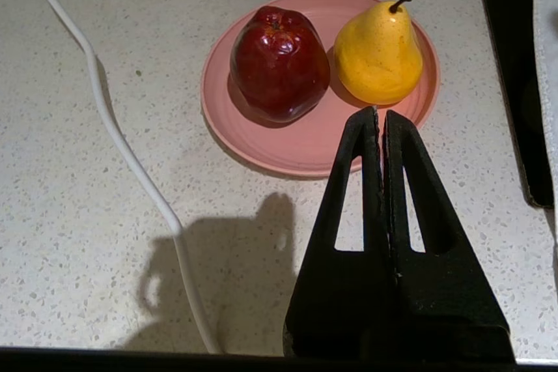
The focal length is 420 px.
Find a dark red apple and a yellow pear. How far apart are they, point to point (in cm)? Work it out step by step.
Dark red apple: pixel (279, 57), depth: about 28.1 cm
Yellow pear: pixel (377, 48), depth: about 29.5 cm
Gap in the image plane: about 6.7 cm
Depth gap = 29.5 - 28.1 = 1.4 cm
Distance = sqrt(gap in the image plane^2 + depth gap^2) = sqrt(6.7^2 + 1.4^2) = 6.8 cm
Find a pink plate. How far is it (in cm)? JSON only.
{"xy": [290, 149], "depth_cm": 32.8}
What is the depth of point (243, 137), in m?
0.332
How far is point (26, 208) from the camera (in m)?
0.317
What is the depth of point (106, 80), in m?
0.380
